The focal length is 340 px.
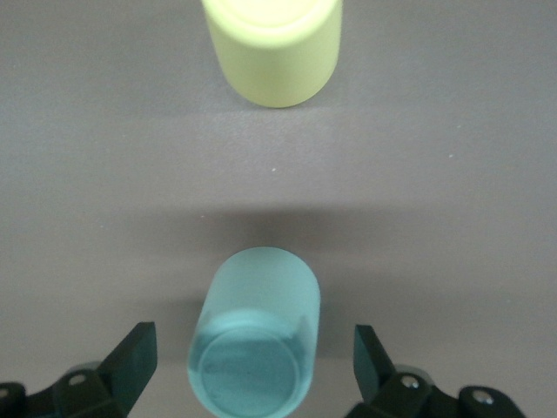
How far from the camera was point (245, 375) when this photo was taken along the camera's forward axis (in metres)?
0.14

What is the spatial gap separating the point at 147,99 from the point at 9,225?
129 millimetres

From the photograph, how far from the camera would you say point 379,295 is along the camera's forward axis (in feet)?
0.73

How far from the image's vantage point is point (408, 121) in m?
0.21

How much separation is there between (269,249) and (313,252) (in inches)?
1.16

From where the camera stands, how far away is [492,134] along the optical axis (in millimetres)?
210

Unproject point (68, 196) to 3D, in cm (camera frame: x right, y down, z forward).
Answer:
(-14.2, -0.9, 22.3)

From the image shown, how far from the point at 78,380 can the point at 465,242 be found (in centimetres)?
21.8

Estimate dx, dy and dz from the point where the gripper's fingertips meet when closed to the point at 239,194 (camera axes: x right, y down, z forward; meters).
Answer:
(-0.016, -0.070, 0.055)

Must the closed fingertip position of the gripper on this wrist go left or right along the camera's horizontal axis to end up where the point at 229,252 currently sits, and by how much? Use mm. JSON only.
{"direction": "left", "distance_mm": 23}

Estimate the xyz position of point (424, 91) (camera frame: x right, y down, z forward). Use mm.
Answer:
(89, -74, 208)

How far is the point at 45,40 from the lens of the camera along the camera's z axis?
0.21 m

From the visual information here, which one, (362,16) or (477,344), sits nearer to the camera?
(362,16)

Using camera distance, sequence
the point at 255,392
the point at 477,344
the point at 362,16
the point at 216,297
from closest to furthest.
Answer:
1. the point at 255,392
2. the point at 216,297
3. the point at 362,16
4. the point at 477,344

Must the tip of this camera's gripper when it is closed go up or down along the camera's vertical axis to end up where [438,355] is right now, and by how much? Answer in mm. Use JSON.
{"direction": "down", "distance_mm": 39}

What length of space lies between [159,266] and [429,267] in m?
0.18

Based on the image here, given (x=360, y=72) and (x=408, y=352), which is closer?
(x=360, y=72)

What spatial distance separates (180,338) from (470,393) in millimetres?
186

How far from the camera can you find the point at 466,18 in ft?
0.66

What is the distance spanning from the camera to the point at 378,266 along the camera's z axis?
0.22 m

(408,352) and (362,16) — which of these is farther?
(408,352)

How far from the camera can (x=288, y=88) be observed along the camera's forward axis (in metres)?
0.18

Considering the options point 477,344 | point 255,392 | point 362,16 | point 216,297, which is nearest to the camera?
point 255,392

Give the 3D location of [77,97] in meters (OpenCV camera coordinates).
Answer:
(-0.131, -0.073, 0.215)

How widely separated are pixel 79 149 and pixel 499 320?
0.987 ft

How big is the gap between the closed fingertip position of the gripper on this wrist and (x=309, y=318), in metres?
0.03

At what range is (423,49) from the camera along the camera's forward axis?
0.20m
